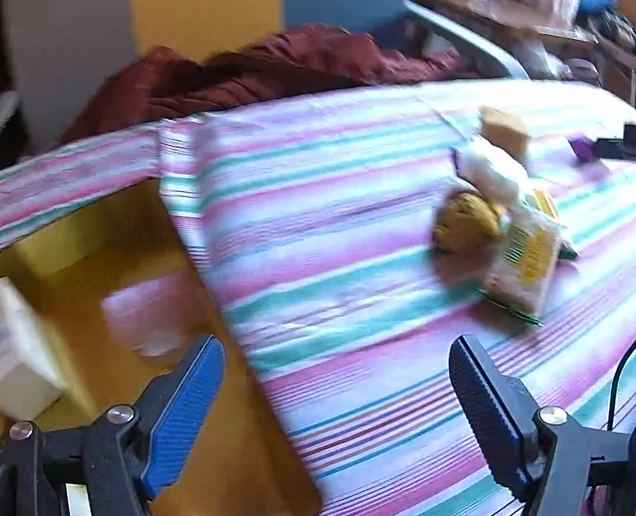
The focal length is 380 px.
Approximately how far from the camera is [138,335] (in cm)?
22.7

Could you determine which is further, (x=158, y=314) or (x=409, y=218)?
(x=409, y=218)

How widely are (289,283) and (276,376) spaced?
0.244 ft

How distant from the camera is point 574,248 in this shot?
0.289 meters

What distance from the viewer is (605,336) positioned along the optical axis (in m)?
0.241

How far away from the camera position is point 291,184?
0.357m

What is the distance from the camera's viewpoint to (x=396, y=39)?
0.927 m

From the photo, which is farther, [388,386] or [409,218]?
[409,218]

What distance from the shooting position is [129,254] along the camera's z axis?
0.302 metres

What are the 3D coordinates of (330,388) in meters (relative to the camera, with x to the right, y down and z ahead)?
(0.007, 0.083, 0.229)

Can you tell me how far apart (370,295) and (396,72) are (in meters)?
0.466

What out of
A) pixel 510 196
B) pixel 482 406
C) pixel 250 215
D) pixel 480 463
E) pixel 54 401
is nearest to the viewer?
pixel 482 406

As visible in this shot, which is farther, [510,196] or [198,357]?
[510,196]

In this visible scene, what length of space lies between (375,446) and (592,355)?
0.187 m

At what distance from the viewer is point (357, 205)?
13.38 inches

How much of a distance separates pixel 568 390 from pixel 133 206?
0.374m

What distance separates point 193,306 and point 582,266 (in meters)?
0.336

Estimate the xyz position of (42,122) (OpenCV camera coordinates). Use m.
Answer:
(-0.747, -0.349, 0.759)

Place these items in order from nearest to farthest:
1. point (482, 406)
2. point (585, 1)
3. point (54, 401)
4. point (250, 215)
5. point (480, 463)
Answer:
point (482, 406)
point (480, 463)
point (54, 401)
point (250, 215)
point (585, 1)

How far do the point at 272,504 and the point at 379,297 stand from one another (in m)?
0.164

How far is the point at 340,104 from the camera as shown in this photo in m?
0.465

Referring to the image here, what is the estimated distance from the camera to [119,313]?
22.7 centimetres

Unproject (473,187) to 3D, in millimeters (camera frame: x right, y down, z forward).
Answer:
(129, -58, 290)
